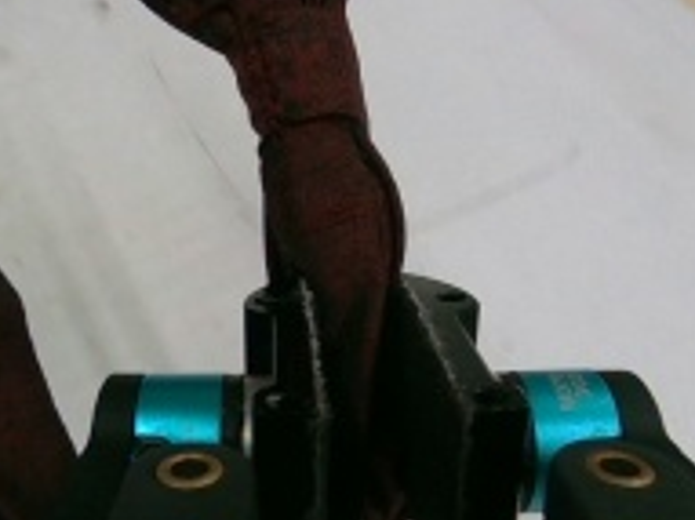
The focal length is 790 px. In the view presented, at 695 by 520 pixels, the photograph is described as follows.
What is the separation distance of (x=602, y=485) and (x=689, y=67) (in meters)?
0.34

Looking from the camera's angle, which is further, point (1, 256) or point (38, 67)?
point (38, 67)

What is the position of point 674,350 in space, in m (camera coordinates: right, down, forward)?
(0.108, 0.031, 0.271)

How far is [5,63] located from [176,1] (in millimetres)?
261

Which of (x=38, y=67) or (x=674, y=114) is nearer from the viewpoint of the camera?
(x=38, y=67)

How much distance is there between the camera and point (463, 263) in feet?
0.93

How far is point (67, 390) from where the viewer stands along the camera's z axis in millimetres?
234

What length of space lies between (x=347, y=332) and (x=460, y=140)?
24.1 centimetres

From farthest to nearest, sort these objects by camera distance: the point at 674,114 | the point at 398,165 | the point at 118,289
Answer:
the point at 674,114 → the point at 398,165 → the point at 118,289

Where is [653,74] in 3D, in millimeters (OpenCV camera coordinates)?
(129, -78, 357)

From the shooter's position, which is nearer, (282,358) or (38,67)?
(282,358)

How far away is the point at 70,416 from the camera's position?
230mm

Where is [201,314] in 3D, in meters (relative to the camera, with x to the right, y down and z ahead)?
(-0.048, 0.018, 0.256)

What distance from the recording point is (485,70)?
0.35 metres

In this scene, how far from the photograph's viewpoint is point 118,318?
0.824 ft

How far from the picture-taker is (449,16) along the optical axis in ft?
1.21

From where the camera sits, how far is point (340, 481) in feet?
0.29

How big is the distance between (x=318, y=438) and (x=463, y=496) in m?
0.01

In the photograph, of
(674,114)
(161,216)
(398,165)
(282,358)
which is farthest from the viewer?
(674,114)

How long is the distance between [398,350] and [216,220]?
19.8 centimetres

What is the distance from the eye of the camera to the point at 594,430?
80 mm

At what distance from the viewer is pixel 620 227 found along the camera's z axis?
0.987 ft

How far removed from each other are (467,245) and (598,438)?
210 millimetres
